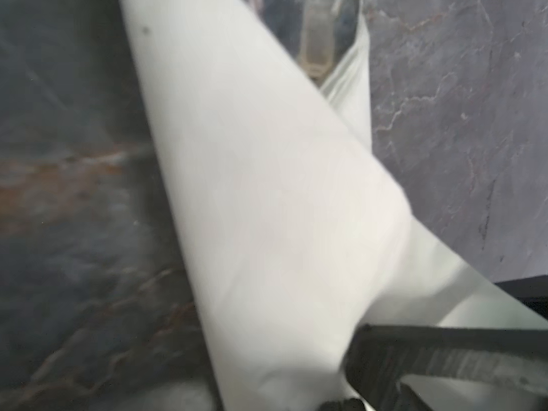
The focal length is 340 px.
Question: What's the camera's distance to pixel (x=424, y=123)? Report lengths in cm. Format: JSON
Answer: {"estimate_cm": 11.7}

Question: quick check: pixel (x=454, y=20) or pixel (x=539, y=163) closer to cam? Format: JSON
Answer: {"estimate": "pixel (x=454, y=20)"}

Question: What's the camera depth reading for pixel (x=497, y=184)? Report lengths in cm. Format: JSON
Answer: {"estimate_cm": 16.1}

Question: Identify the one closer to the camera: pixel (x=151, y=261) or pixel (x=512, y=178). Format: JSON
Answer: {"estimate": "pixel (x=151, y=261)"}

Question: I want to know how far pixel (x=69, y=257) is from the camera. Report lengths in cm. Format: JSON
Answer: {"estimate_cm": 6.5}

